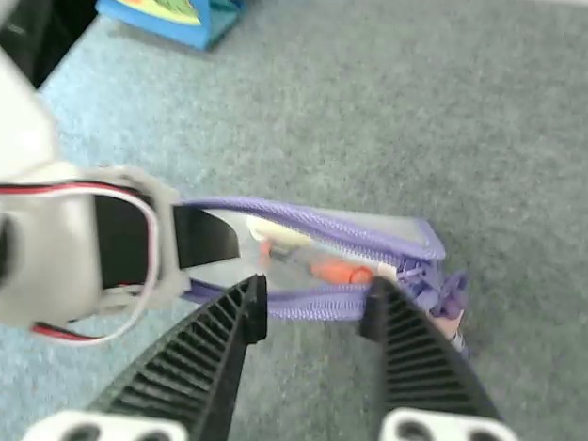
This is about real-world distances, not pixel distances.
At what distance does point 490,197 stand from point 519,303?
85mm

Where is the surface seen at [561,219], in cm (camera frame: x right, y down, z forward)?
(19.9, -0.1, 31.3)

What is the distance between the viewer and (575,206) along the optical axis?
0.31m

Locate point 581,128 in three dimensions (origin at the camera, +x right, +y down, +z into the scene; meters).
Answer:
(0.232, -0.074, 0.337)

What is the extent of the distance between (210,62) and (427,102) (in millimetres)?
256

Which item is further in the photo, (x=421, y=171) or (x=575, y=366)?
(x=421, y=171)

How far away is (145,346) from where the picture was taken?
0.37 metres

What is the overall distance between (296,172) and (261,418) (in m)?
0.21

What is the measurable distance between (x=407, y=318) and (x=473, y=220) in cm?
24.9

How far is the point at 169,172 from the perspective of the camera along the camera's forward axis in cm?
44.4

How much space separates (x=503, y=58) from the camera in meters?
0.38

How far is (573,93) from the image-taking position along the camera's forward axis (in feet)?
1.15

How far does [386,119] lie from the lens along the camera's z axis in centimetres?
39.3

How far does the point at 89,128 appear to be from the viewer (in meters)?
0.51

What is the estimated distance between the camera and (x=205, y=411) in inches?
3.17

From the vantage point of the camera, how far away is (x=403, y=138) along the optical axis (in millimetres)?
380

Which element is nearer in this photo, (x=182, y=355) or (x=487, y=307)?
(x=182, y=355)

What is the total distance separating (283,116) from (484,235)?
0.22 metres

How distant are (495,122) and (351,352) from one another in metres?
0.23

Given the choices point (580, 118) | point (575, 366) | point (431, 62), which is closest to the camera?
point (575, 366)

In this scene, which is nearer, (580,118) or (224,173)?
(580,118)

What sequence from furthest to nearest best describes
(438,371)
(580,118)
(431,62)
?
(431,62) > (580,118) > (438,371)

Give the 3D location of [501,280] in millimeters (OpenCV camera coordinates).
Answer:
(152, 44, 308)
